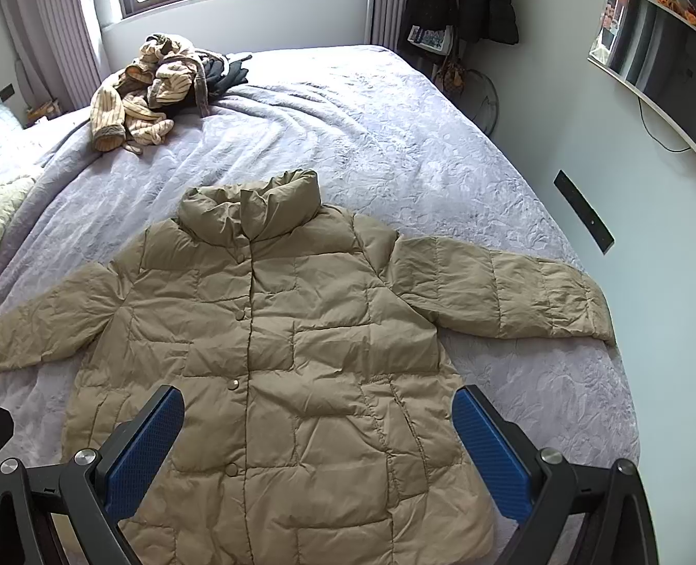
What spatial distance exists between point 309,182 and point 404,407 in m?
0.36

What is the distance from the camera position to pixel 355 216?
0.52 metres

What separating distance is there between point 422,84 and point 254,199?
785mm

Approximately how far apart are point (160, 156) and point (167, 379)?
599mm

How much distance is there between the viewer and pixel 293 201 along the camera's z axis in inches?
18.91

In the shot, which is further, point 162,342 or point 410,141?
point 410,141

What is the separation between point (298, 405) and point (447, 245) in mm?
332

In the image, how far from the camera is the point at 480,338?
1.374 feet

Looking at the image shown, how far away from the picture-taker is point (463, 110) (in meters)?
1.76

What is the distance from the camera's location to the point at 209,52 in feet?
2.84

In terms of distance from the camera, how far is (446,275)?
0.46 meters

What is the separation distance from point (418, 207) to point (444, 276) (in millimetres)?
174

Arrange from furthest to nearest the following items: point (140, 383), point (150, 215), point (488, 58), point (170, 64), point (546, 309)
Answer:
point (488, 58) > point (170, 64) > point (150, 215) > point (546, 309) > point (140, 383)

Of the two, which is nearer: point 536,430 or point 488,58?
point 536,430

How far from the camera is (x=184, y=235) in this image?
46.0 cm

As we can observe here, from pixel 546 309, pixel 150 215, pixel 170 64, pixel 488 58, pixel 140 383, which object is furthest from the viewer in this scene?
pixel 488 58

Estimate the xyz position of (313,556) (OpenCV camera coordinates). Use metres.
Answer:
(-0.026, 0.270, 0.225)

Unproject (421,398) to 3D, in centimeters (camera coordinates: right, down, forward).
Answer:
(8.9, 13.6, 35.4)

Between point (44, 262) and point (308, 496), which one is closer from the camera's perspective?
point (308, 496)

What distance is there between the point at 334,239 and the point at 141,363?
334mm

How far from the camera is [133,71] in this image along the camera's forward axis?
0.70 metres

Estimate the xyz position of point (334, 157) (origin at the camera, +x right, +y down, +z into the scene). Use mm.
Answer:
(-25, -272, 657)

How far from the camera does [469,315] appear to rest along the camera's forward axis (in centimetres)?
41.3
